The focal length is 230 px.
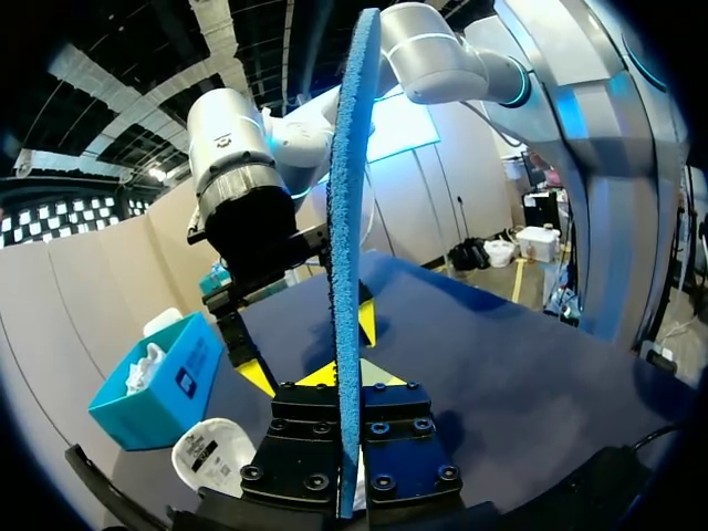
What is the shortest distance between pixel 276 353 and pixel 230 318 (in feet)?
1.23

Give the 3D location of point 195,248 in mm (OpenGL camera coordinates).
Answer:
(-1637, 238, -2051)

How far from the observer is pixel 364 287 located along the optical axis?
0.20 metres

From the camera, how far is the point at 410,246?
7.627ft

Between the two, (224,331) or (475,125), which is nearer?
(224,331)

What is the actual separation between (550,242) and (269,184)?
2.24 meters

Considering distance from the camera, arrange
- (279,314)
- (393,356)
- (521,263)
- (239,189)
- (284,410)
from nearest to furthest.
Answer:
(284,410)
(239,189)
(393,356)
(279,314)
(521,263)

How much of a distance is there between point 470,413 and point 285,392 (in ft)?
0.83

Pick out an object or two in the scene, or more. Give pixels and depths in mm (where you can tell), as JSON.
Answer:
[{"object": "shoe", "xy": [210, 457]}, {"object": "insole", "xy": [345, 256], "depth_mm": 56}]

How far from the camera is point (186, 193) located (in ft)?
6.21

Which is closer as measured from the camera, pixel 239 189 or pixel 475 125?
pixel 239 189

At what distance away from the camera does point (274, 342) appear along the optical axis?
557 millimetres

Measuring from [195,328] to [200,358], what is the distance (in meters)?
0.09

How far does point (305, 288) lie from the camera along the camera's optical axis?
86.6 centimetres

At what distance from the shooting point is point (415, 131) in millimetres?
1307

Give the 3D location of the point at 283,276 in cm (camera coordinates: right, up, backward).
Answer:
(-6.1, -0.4, -20.3)

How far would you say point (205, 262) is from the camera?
2.10 m

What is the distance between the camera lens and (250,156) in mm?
190
